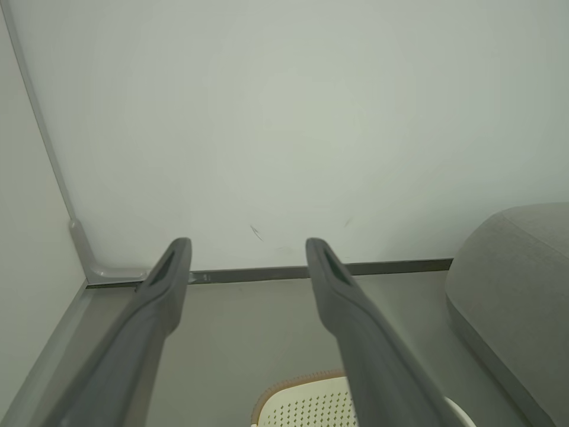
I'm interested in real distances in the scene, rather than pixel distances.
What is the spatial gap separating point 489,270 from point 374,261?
15.37 inches

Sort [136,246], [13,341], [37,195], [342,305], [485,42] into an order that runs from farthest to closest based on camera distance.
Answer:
[136,246]
[485,42]
[37,195]
[13,341]
[342,305]

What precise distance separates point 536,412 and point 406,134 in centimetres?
64.8

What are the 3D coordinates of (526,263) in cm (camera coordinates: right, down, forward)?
(44.0, 9.2, 54.8)

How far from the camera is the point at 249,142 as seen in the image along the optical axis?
75.5 cm

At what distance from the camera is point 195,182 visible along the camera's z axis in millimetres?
781

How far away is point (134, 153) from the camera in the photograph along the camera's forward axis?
725 millimetres

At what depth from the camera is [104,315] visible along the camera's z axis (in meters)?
0.77

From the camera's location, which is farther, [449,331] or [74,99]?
[449,331]

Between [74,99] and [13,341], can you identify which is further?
[74,99]

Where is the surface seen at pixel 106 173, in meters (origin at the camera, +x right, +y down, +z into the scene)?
(-0.482, -0.110, 0.735)

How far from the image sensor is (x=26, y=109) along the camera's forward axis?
607 millimetres

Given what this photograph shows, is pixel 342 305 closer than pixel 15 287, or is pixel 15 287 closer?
pixel 342 305

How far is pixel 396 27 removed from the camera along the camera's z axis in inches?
26.77

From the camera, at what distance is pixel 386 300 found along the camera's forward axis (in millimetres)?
879

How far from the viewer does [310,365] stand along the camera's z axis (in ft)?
2.22

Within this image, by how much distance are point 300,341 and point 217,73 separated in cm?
69.5

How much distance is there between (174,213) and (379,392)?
826mm

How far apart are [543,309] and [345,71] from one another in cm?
61.8

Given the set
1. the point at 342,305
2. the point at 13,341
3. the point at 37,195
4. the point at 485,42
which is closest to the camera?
the point at 342,305

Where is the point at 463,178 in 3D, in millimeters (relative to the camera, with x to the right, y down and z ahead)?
(517, -101, 883)

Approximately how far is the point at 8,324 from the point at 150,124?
1.769ft

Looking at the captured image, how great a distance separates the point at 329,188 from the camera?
84.3 centimetres
